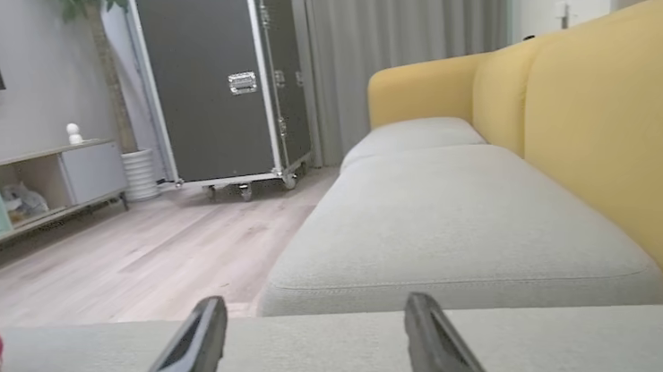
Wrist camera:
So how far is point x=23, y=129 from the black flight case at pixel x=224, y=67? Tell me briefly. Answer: Approximately 4.3 ft.
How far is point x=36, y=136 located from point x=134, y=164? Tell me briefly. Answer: Roughly 2.1 ft.
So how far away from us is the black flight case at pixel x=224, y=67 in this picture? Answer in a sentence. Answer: It's 8.7 ft away.
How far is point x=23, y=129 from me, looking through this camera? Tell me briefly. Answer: 8.8 ft.
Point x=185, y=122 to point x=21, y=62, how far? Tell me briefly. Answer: 3.5 ft
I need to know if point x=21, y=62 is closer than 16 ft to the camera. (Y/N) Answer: Y
